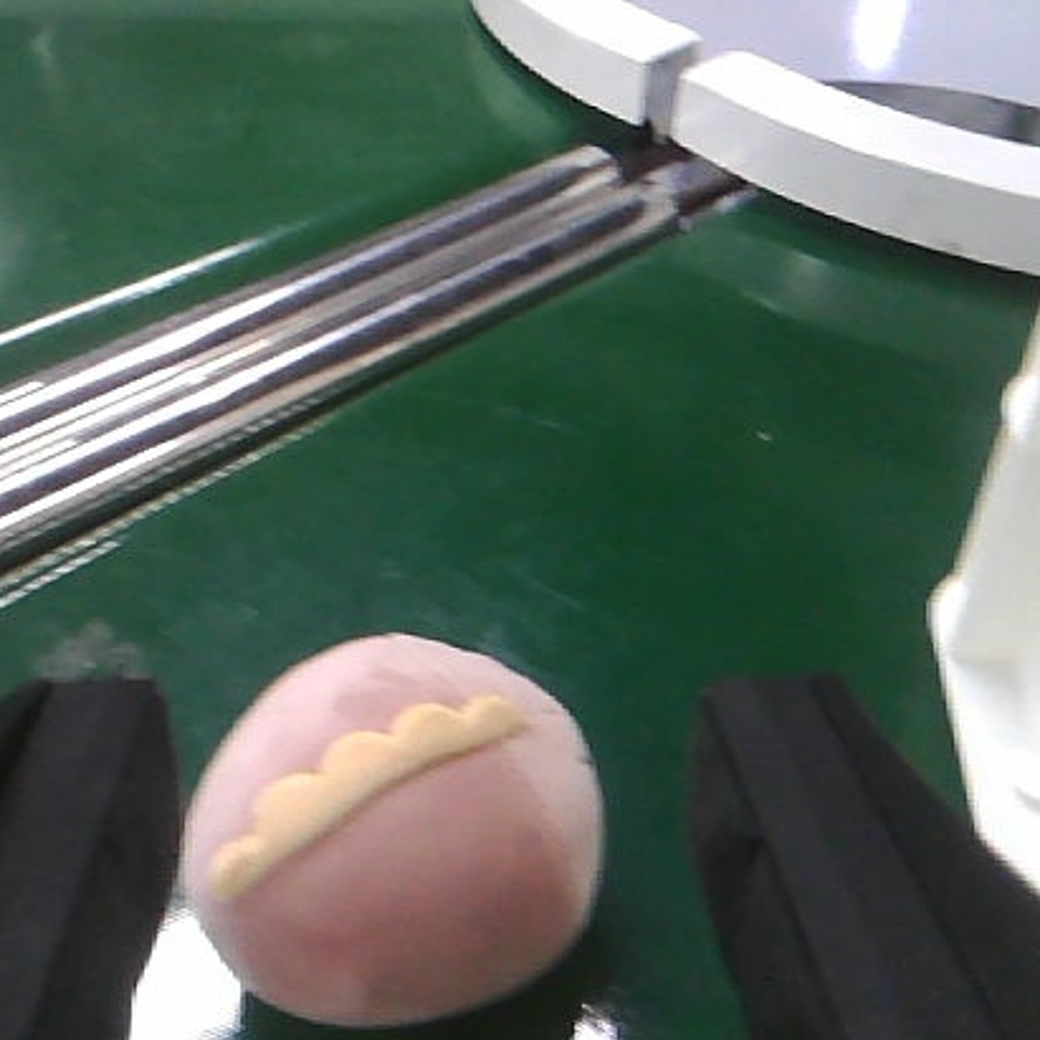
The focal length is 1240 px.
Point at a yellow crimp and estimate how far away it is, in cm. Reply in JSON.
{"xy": [358, 775], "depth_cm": 24.4}
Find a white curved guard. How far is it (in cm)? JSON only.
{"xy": [841, 110], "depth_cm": 50.8}
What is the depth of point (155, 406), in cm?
46.0
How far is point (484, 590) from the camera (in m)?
0.381
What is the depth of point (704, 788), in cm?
10.2
